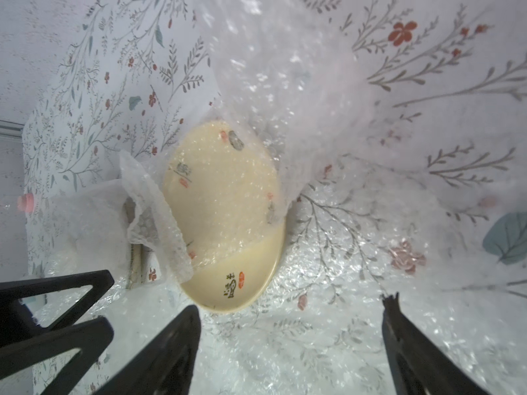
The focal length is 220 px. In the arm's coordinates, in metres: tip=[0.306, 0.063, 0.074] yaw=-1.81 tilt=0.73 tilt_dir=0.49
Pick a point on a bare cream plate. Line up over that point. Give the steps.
Bare cream plate: at (220, 189)
Where the gripper would land: (342, 279)
Offset right in the picture: about -0.114 m
Offset up in the picture: about 0.061 m
Picture right, in the arm's axes = (cos(yaw), sin(yaw)) = (cos(-1.81), sin(-1.81)) = (-0.237, -0.972)
Picture up, in the arm's axes = (-sin(yaw), cos(yaw)) = (0.972, -0.237)
Move = offset right * picture right + offset up * picture up = -0.114 * (-0.237, -0.972) + 0.061 * (0.972, -0.237) = (0.086, 0.096) m
New position = tip + move = (0.306, 0.063) + (0.086, 0.096) = (0.392, 0.159) m
Length of the move = sqrt(0.086^2 + 0.096^2) = 0.129 m
Lined up to begin with (within 0.02 m)? 0.129 >= 0.02, so no
